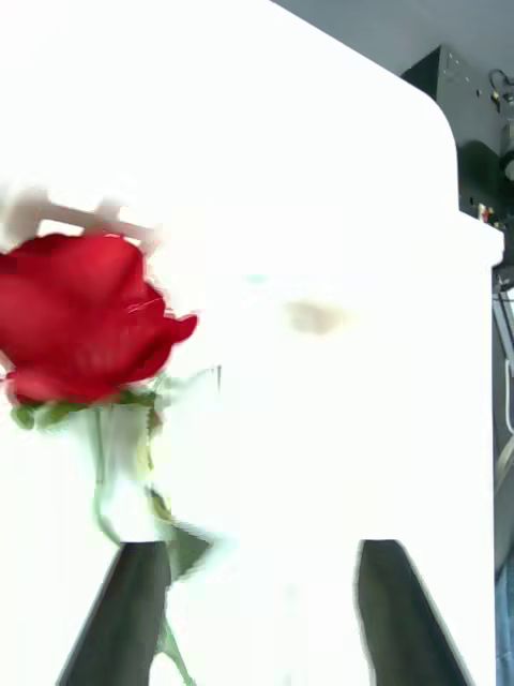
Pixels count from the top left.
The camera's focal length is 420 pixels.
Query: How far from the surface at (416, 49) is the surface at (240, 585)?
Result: 206.6 cm
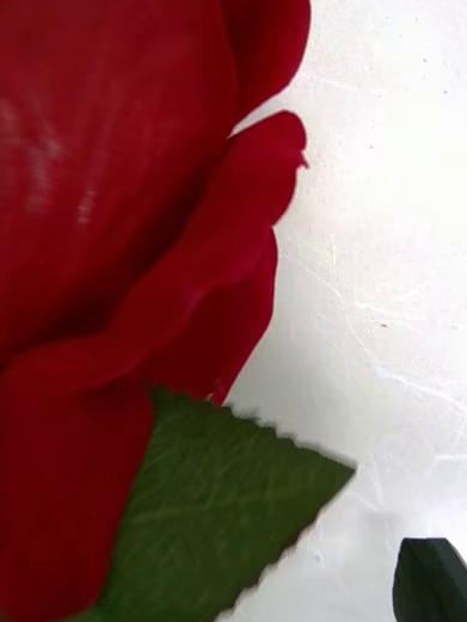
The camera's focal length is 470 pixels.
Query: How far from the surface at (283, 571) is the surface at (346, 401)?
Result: 4.9 cm
